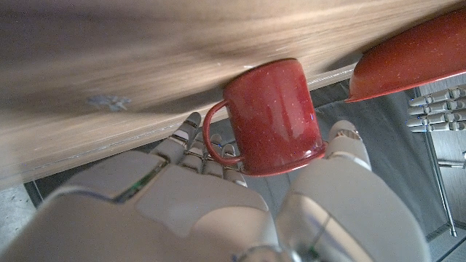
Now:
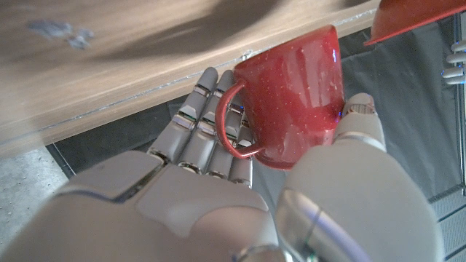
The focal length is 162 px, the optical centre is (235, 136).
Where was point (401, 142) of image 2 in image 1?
[386, 180]
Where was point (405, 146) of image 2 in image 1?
[389, 185]
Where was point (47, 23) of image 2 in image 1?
[101, 97]
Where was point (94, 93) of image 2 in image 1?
[103, 137]
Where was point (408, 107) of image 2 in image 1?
[387, 148]
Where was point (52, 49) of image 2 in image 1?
[92, 111]
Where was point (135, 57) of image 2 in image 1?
[153, 111]
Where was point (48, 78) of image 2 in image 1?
[74, 129]
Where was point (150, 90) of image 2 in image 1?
[152, 131]
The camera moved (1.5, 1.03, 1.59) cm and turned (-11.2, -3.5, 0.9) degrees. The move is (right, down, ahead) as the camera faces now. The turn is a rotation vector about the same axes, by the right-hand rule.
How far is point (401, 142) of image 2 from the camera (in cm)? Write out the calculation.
Match in image 1: (386, 180)
Lens distortion: small
Without the rotation = (386, 180) rotated by (11.2, 3.5, -0.9) degrees = (401, 146)
Parallax in y = 146 - 142 = 4 px, too small to triangulate
Estimated depth ≈ 71.2 cm
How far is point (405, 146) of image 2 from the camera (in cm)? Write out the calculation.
Match in image 1: (389, 185)
Lens distortion: small
Without the rotation = (389, 185) rotated by (11.2, 3.5, -0.9) degrees = (403, 151)
Parallax in y = 151 - 146 = 5 px, too small to triangulate
Estimated depth ≈ 71.8 cm
